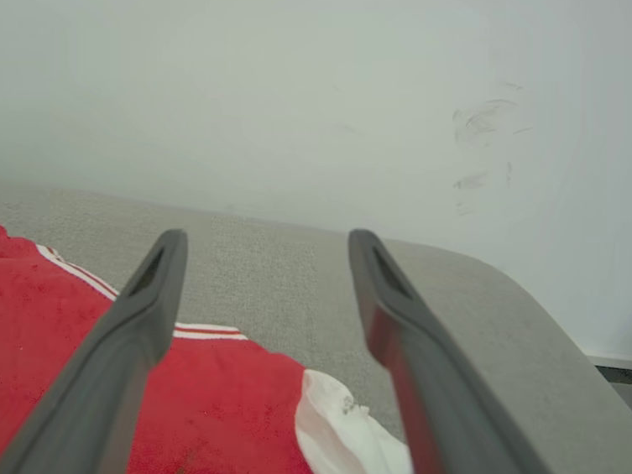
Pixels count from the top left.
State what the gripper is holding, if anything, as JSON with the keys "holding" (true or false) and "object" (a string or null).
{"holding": false, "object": null}
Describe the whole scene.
Two dark grey gripper fingers reach in from the bottom of the view, open and apart. Below them, red cloth with white stripes and a white section lies on a grey surface with a rounded corner. Behind it is a pale, plain wall with some dark scuff marks on the right.
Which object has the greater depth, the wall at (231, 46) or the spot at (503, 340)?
The wall at (231, 46) sits farther back.
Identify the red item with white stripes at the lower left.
It is a piece of red fabric, possibly a garment, with white trim.
